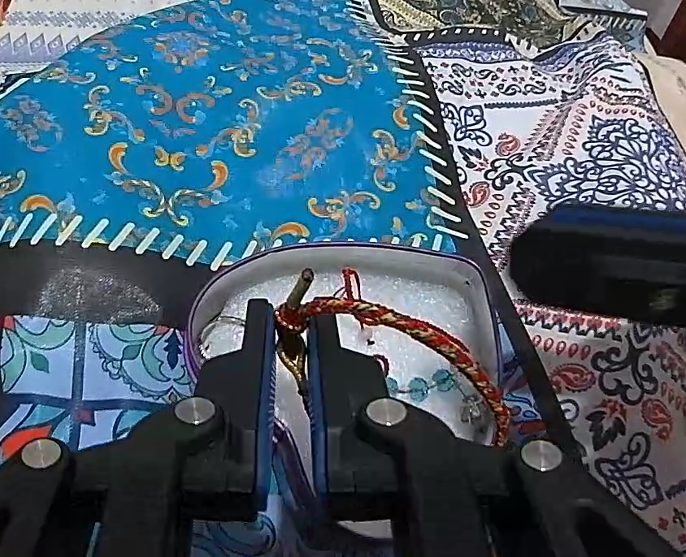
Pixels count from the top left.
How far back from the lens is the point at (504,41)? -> 300 millimetres.
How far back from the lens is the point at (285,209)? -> 209 millimetres.
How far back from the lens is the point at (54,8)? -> 348 millimetres.
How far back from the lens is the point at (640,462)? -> 138 millimetres.
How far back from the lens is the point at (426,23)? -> 345 millimetres.
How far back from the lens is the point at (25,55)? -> 323 millimetres.
